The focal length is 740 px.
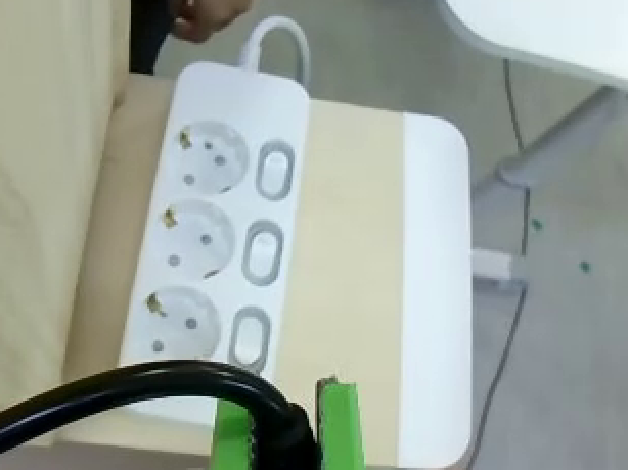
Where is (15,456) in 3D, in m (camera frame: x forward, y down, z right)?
(0.366, 0.120, -0.160)

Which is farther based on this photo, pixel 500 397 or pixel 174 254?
pixel 500 397

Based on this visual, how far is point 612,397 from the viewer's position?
148.9cm

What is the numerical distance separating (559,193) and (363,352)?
134.4 cm

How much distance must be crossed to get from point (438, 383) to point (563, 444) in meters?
1.190

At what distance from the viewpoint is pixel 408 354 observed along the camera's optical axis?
388mm

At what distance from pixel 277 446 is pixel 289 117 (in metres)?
0.263

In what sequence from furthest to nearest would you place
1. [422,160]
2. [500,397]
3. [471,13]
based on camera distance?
[500,397], [471,13], [422,160]

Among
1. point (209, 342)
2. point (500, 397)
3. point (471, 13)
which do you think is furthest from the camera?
point (500, 397)

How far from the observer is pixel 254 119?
37.0cm

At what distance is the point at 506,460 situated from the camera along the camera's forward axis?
4.578 ft

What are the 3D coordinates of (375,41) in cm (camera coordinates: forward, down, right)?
(161.7, -43.0, 13.9)

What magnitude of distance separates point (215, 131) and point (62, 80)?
0.147 meters

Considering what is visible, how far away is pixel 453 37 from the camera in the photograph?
1.666 meters

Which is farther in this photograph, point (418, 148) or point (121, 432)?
point (418, 148)

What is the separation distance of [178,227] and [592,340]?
1363 millimetres

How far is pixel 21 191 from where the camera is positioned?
0.185m

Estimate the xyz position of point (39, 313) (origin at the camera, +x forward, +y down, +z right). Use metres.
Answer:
(0.256, 0.029, -0.099)

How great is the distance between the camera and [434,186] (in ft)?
1.392

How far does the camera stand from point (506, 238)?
5.061ft

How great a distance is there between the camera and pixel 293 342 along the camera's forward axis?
37.8 centimetres

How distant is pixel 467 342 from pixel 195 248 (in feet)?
0.514

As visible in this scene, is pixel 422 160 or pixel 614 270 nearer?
pixel 422 160
